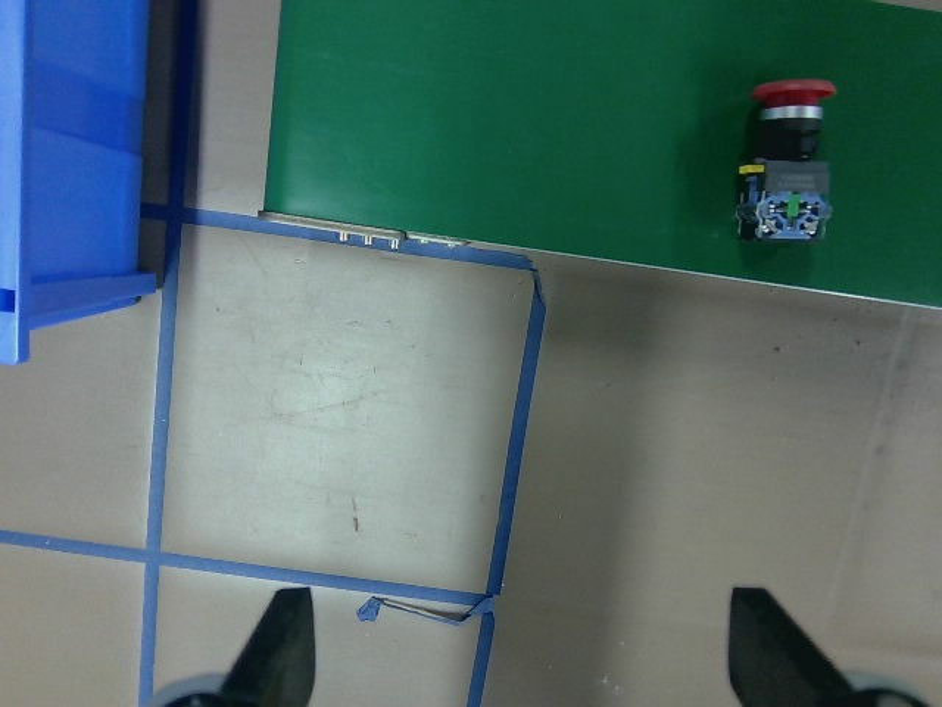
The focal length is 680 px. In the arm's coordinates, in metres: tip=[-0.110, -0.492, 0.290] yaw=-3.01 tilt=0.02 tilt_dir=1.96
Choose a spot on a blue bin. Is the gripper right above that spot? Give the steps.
Blue bin: pixel (74, 55)
Going straight down, the gripper lands at: (494, 384)
Offset right in the image ≈ -0.210 m
Offset up in the image ≈ 0.189 m
Image right, in the arm's axes = (cos(yaw), sin(yaw)) = (cos(-3.01), sin(-3.01)) = (-0.991, -0.131)
Image up, in the arm's axes = (-sin(yaw), cos(yaw)) = (0.131, -0.991)
Move = offset right × image right + offset up × image up = -0.210 × (-0.991, -0.131) + 0.189 × (0.131, -0.991) = (0.233, -0.160) m
Target = tip + move = (-0.110, -0.492) + (0.233, -0.160) = (0.123, -0.652) m
Distance to move = √(0.233² + (-0.160)²) = 0.283 m
Lined up (within 0.02 m)? 0.283 ≥ 0.02, so no
